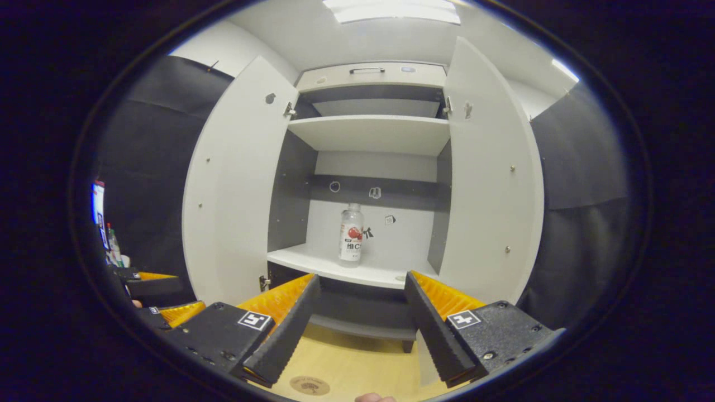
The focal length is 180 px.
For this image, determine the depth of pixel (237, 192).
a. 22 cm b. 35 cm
b

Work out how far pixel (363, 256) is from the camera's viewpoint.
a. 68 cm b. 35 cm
a

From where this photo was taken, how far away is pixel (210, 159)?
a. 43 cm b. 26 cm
b

